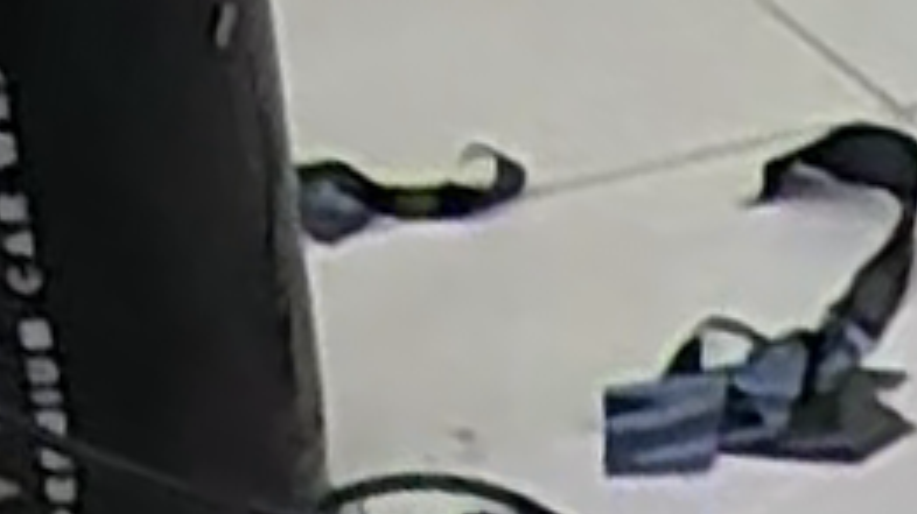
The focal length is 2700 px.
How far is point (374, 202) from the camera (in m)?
1.615
